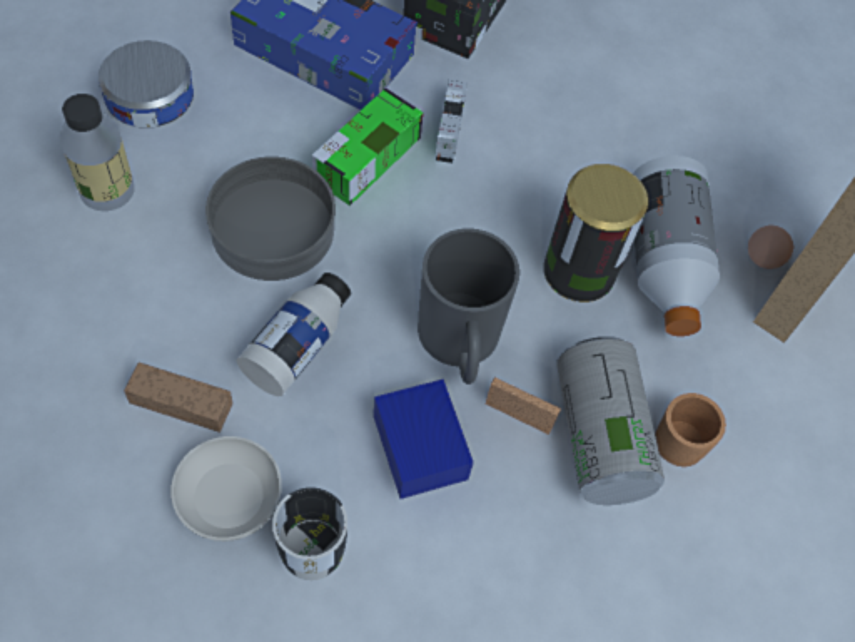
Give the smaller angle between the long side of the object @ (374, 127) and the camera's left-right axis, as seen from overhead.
52 degrees
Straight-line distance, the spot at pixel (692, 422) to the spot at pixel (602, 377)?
10.6 cm
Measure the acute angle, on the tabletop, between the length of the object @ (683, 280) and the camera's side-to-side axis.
88 degrees
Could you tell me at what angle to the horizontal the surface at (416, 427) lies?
0 degrees
